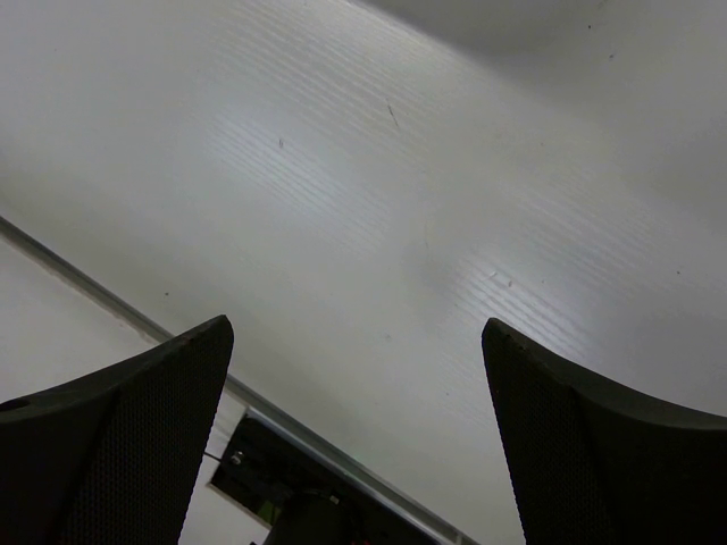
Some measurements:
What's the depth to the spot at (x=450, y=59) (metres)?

0.222 m

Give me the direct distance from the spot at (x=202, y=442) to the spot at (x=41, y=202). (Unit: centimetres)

33.8 cm

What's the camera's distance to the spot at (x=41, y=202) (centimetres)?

35.8 cm

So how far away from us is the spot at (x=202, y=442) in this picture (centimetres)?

12.4 cm

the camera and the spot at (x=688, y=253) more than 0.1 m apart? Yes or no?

yes

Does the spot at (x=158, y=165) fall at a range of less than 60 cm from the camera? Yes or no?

yes

